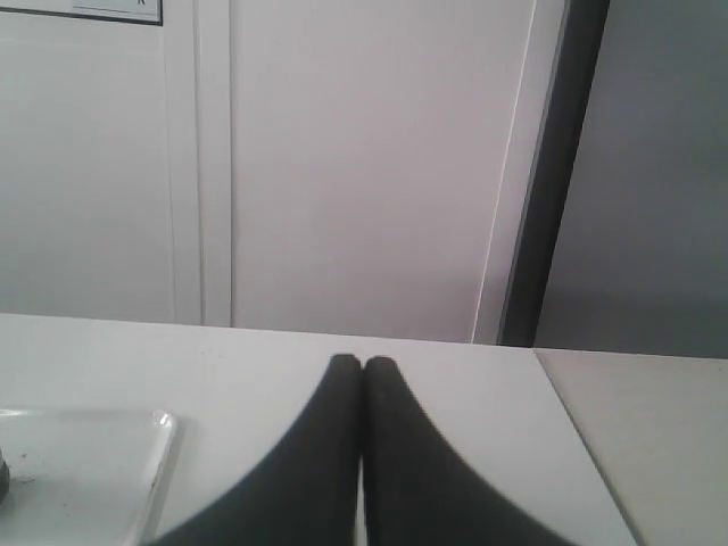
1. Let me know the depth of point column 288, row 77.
Relative to the camera, point column 288, row 77 sits at a depth of 32.0 inches.
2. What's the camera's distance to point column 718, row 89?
Looking through the camera, point column 718, row 89 is about 30.0 inches away.
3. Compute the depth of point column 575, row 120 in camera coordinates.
The range from the camera to point column 575, row 120 is 30.9 inches.
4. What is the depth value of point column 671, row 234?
The depth of point column 671, row 234 is 32.8 inches.
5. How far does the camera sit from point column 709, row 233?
Point column 709, row 233 sits 32.7 inches from the camera.
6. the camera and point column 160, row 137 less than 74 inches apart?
yes
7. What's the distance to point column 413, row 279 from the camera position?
Measured from the camera, point column 413, row 279 is 35.7 inches away.
